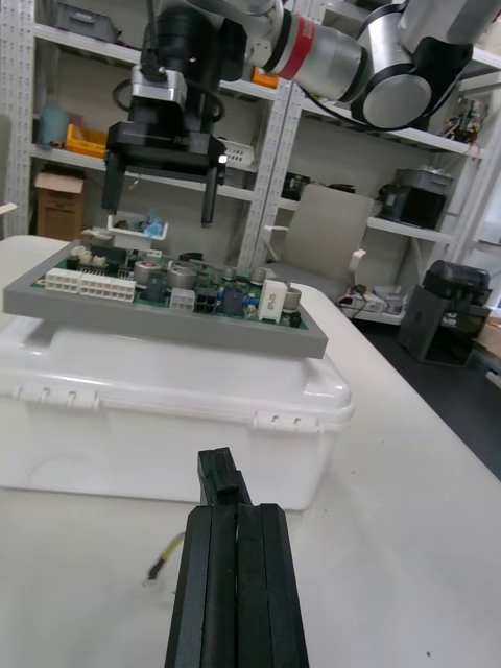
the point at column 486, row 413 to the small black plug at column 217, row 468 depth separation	2.1 metres
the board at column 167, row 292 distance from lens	0.3 metres
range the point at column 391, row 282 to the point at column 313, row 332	3.6 metres
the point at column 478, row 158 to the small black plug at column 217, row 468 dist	3.4 metres
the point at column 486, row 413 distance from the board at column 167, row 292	2.5 metres
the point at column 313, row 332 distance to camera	0.3 metres
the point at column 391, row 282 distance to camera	3.6 metres
